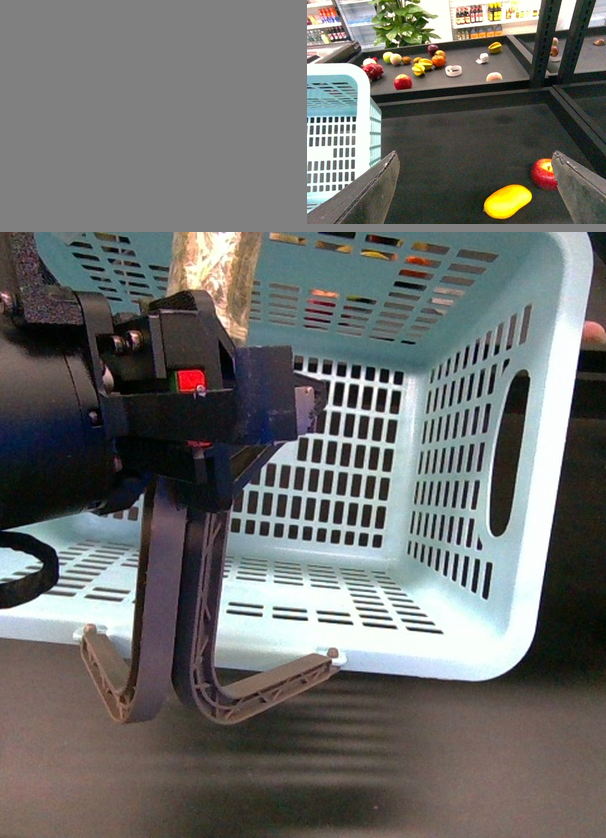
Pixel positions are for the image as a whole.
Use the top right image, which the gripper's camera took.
### Which way to the red apple seen at [545, 174] from the tool tip, left or right? Tell me briefly.
Right!

### How far into the scene is the red apple seen at [545, 174], counting from the camera? I need it in m. Tell me briefly.
Approximately 0.461 m.

### For the tool to point directly at the red apple seen at [545, 174], does it move up or down in the camera picture? Tell me briefly.
Should be down.

